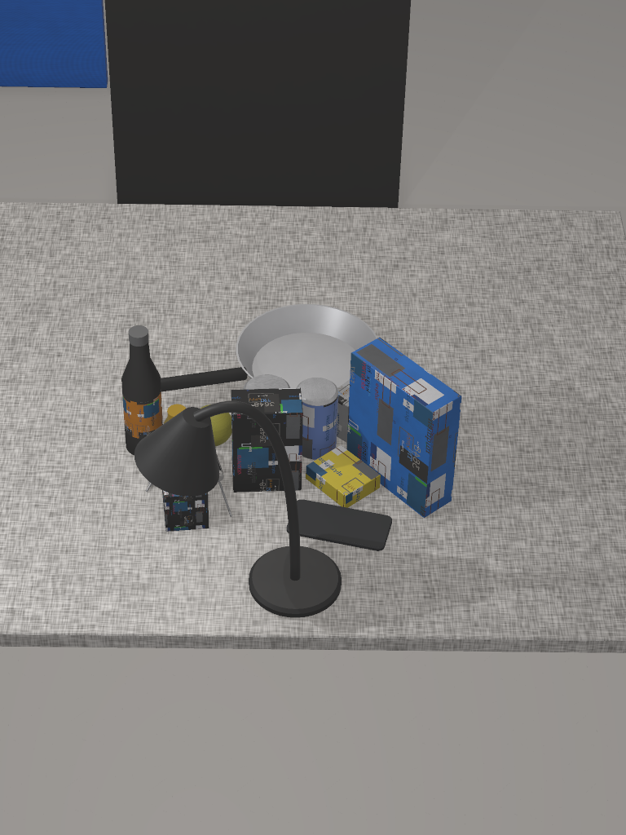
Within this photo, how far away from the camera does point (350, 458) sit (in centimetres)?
282.3

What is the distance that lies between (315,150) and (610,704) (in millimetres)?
1637

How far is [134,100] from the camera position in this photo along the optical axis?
423.7 cm

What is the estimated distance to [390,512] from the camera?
9.110 ft

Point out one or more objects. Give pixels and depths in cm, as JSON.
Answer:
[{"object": "bottle", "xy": [140, 390], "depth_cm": 276.5}, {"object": "pan", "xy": [290, 347], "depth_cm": 306.1}]

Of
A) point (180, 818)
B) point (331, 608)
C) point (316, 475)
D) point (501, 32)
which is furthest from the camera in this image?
point (501, 32)

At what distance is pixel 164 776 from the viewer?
3.17 m

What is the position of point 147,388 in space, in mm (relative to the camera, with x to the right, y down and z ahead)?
(-252, -44, 2767)

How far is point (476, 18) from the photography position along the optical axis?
5.18m

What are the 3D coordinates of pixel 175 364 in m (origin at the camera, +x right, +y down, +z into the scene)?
(-0.230, -0.088, 3.028)

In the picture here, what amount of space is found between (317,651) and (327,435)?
697 mm

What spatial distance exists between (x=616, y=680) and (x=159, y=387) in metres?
1.11

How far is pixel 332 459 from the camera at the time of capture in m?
2.82

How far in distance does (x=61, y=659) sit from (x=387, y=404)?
0.99 metres

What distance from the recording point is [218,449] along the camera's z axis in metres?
2.87

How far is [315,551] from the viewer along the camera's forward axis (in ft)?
8.81

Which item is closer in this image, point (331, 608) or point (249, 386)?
point (331, 608)

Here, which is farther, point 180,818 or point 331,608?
point 180,818
